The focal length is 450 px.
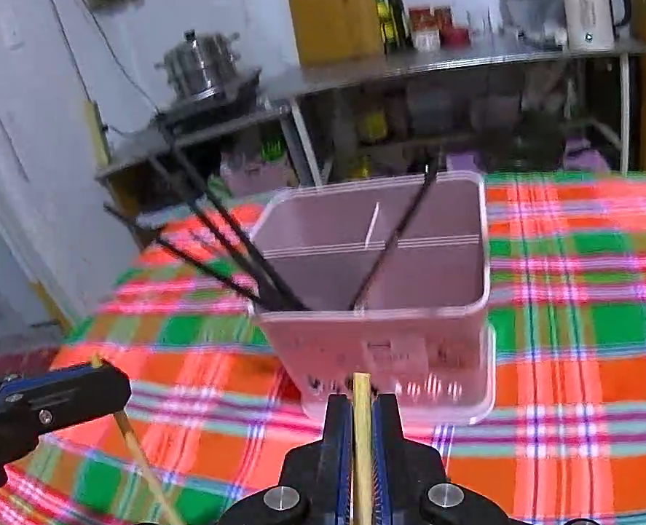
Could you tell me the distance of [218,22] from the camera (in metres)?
1.553

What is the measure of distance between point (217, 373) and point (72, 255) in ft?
4.067

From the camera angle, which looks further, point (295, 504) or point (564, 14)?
point (564, 14)

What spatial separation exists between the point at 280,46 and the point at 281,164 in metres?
0.574

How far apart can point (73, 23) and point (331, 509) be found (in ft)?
5.749

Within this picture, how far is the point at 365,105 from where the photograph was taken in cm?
155.0

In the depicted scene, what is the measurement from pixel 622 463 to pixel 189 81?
1.519 m

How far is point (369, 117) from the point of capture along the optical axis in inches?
61.48

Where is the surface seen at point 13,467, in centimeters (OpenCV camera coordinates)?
(-34.1, 21.0, 36.1)

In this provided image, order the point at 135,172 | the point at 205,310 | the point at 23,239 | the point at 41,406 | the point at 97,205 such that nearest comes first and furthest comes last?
the point at 41,406 → the point at 205,310 → the point at 23,239 → the point at 97,205 → the point at 135,172

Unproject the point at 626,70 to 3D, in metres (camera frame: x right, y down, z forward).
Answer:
(0.876, -0.591, 1.011)

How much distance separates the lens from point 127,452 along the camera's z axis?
0.344m

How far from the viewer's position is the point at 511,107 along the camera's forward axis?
1439mm

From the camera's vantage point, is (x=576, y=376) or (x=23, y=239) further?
(x=23, y=239)

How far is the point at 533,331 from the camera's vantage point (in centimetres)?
32.4

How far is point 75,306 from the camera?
4.530ft

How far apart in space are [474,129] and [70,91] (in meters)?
1.433

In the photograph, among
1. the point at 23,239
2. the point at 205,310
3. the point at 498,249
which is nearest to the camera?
the point at 498,249

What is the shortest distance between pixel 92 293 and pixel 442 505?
162.2cm

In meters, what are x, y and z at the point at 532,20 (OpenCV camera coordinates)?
(0.663, -0.814, 1.199)

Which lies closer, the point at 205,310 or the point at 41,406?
the point at 41,406

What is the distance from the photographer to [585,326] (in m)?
0.307

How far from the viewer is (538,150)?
1278 millimetres
